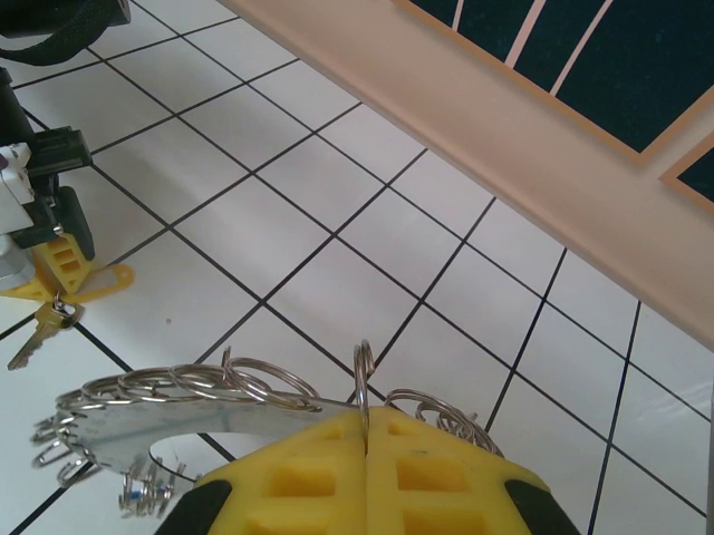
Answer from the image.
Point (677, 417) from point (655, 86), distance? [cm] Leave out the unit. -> 31.3
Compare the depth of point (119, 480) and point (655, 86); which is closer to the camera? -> point (119, 480)
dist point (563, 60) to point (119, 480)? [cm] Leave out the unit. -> 51.4
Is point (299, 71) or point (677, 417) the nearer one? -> point (677, 417)
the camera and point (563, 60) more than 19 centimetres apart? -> yep
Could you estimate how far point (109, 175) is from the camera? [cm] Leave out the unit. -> 36.7
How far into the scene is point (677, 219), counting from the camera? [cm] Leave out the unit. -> 46.4
